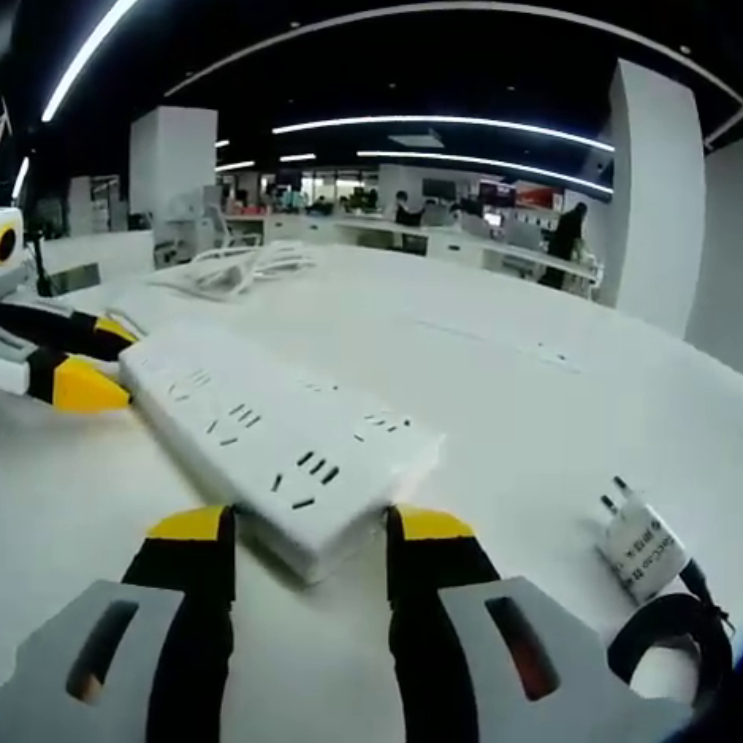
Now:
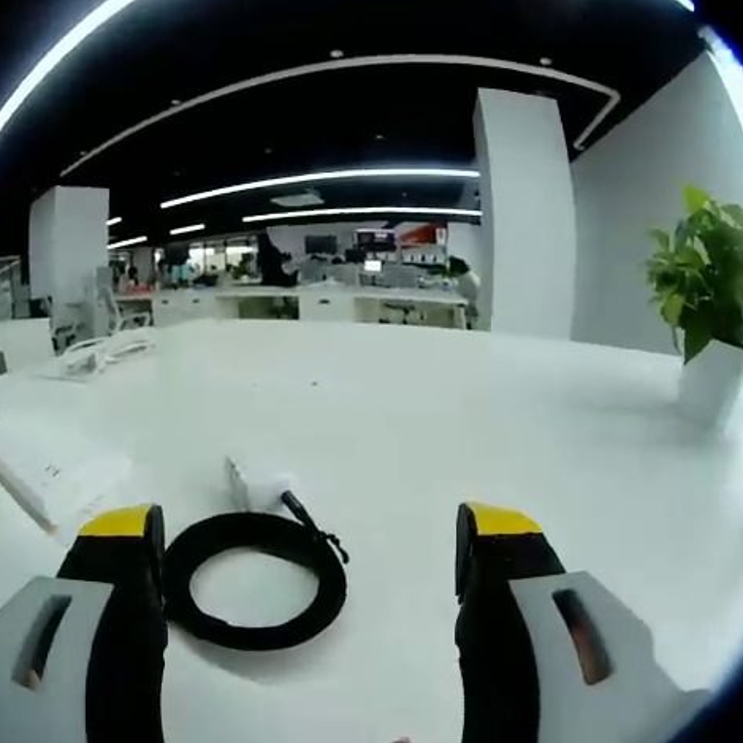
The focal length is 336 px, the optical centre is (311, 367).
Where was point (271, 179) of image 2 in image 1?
[392, 115]
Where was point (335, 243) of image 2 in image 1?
[454, 189]
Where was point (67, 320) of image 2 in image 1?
[167, 237]
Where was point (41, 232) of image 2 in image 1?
[143, 151]
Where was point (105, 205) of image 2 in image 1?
[213, 126]
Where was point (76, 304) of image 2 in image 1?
[179, 222]
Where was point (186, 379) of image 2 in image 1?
[385, 316]
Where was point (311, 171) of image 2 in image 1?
[434, 113]
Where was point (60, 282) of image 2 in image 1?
[162, 200]
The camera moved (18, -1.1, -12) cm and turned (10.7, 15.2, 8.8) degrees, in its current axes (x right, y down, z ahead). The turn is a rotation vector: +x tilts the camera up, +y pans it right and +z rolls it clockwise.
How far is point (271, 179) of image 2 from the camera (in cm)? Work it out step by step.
In image 1: (392, 115)
Lens distortion: too large to triangulate
Depth ~ 442.8 cm
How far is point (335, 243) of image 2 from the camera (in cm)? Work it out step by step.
In image 1: (454, 189)
Lens distortion: too large to triangulate
Depth ~ 503.8 cm
